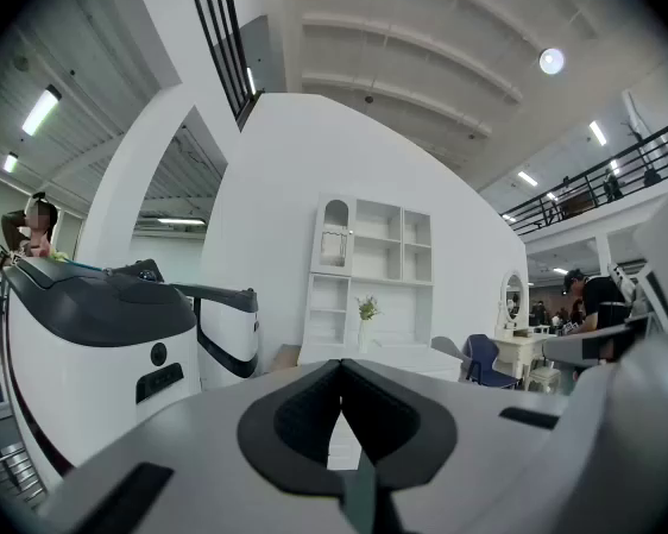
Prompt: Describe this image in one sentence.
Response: A wide-angle wrist view shows a dark gripper in front of a white wall with a white cabinet, a vase of greenery, a blue chair, a dressing table, and people and white machines at the sides.

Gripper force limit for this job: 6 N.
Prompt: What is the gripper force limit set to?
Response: 6 N

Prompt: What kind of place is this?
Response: It is a large indoor space with white walls, a high ceiling and a railed upper level.

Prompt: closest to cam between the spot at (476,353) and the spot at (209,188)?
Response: The spot at (476,353) is closest.

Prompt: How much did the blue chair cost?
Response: I can't tell the chair's price from a photo.

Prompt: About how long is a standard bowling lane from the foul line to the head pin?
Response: It is about 18.3 metres, or 60 feet.

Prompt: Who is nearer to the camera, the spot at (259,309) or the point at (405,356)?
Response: The point at (405,356) is closer to the camera.

